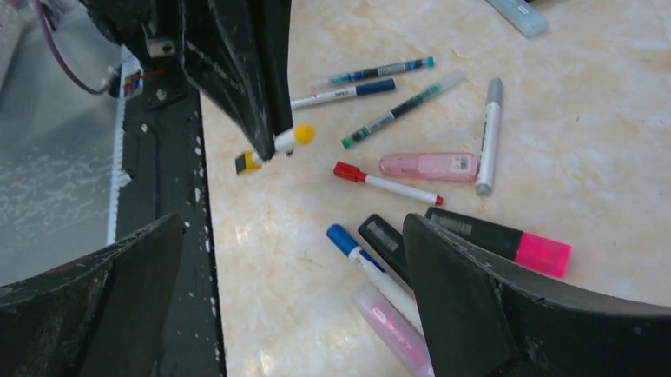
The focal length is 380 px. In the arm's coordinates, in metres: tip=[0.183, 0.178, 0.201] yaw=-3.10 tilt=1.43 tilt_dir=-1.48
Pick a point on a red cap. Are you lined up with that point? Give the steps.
Red cap: at (347, 172)
Going straight down, the gripper lands at: (371, 310)
Gap right in the image ~ -0.011 m
Gap up in the image ~ 0.128 m
Image right, in the arm's axes = (cos(yaw), sin(yaw)) = (cos(-3.10), sin(-3.10)) = (-0.999, -0.042)
Image up, in the arm's axes = (-sin(yaw), cos(yaw)) = (0.042, -0.999)
Move = gap right * image right + gap up * image up = -0.011 * (-0.999, -0.042) + 0.128 * (0.042, -0.999) = (0.016, -0.127) m
Goal = tip + move = (0.183, 0.178) + (0.016, -0.127) = (0.199, 0.051) m
Distance to move = sqrt(0.016**2 + (-0.127)**2) = 0.128 m
Lined up (within 0.02 m)? 0.128 >= 0.02, so no
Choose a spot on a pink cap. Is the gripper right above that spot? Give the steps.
Pink cap: at (544, 254)
Going straight down, the gripper lands at: (371, 310)
Gap right in the image ~ 0.130 m
Gap up in the image ~ 0.028 m
Image right, in the arm's axes = (cos(yaw), sin(yaw)) = (cos(-3.10), sin(-3.10)) = (-0.999, -0.042)
Image up, in the arm's axes = (-sin(yaw), cos(yaw)) = (0.042, -0.999)
Move = gap right * image right + gap up * image up = 0.130 * (-0.999, -0.042) + 0.028 * (0.042, -0.999) = (-0.129, -0.033) m
Goal = tip + move = (0.183, 0.178) + (-0.129, -0.033) = (0.054, 0.145) m
Distance to move = sqrt((-0.129)**2 + (-0.033)**2) = 0.133 m
Lined up (within 0.02 m)? 0.133 >= 0.02, so no
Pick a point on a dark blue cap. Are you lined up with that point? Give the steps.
Dark blue cap: at (385, 85)
Going straight down, the gripper lands at: (371, 310)
Gap right in the image ~ 0.038 m
Gap up in the image ~ 0.227 m
Image right, in the arm's axes = (cos(yaw), sin(yaw)) = (cos(-3.10), sin(-3.10)) = (-0.999, -0.042)
Image up, in the arm's axes = (-sin(yaw), cos(yaw)) = (0.042, -0.999)
Move = gap right * image right + gap up * image up = 0.038 * (-0.999, -0.042) + 0.227 * (0.042, -0.999) = (-0.028, -0.228) m
Goal = tip + move = (0.183, 0.178) + (-0.028, -0.228) = (0.155, -0.050) m
Distance to move = sqrt((-0.028)**2 + (-0.228)**2) = 0.230 m
Lined up (within 0.02 m)? 0.230 >= 0.02, so no
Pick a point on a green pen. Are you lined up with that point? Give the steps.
Green pen: at (452, 79)
Going straight down, the gripper lands at: (371, 310)
Gap right in the image ~ 0.105 m
Gap up in the image ~ 0.221 m
Image right, in the arm's axes = (cos(yaw), sin(yaw)) = (cos(-3.10), sin(-3.10)) = (-0.999, -0.042)
Image up, in the arm's axes = (-sin(yaw), cos(yaw)) = (0.042, -0.999)
Move = gap right * image right + gap up * image up = 0.105 * (-0.999, -0.042) + 0.221 * (0.042, -0.999) = (-0.096, -0.225) m
Goal = tip + move = (0.183, 0.178) + (-0.096, -0.225) = (0.087, -0.047) m
Distance to move = sqrt((-0.096)**2 + (-0.225)**2) = 0.245 m
Lined up (within 0.02 m)? 0.245 >= 0.02, so no
